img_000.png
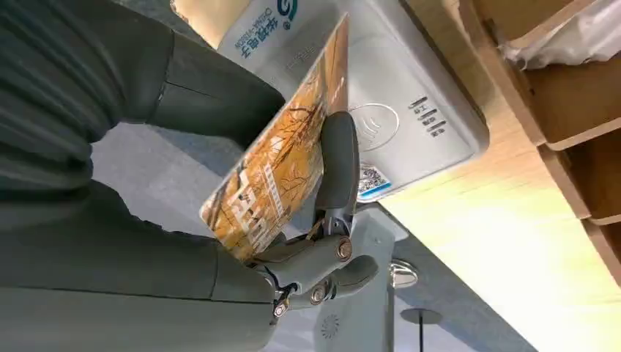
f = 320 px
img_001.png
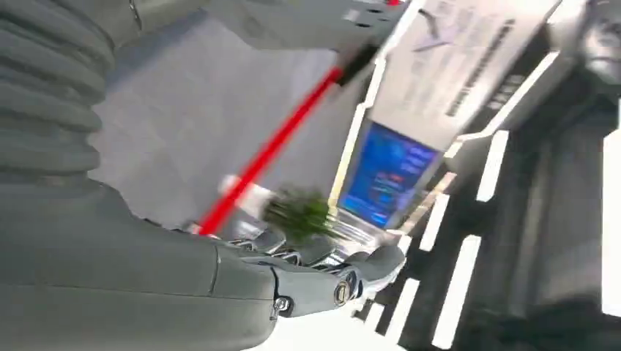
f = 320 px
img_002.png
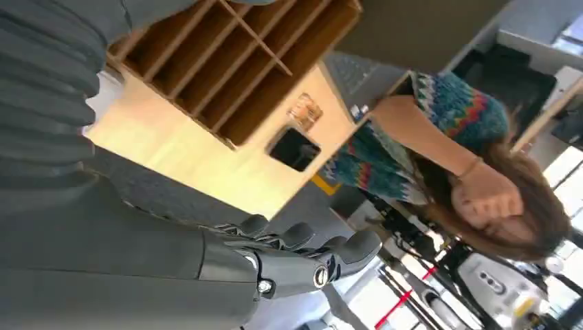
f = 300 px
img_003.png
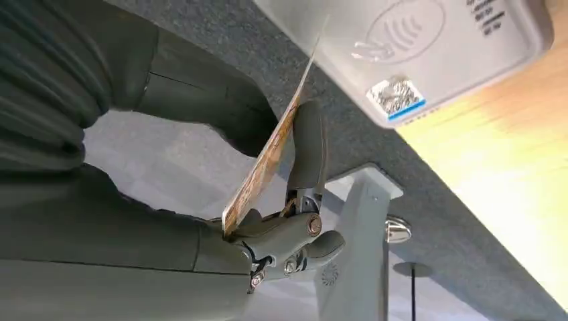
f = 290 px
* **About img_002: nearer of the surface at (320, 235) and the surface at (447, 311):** the surface at (447, 311)
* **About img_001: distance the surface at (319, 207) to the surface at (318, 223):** 13.1 centimeters
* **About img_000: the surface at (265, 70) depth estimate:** 14.5 centimeters
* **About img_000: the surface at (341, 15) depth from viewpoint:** 12.1 centimeters
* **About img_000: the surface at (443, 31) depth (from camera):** 14.3 centimeters
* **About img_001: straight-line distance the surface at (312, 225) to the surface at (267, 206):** 44.9 centimeters
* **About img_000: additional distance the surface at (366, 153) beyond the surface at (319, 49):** 3.3 centimeters
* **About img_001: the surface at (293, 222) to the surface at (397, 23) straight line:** 199.4 centimeters
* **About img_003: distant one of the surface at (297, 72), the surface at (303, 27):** the surface at (297, 72)
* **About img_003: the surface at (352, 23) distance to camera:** 12.9 centimeters
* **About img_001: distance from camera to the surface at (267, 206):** 282.1 centimeters
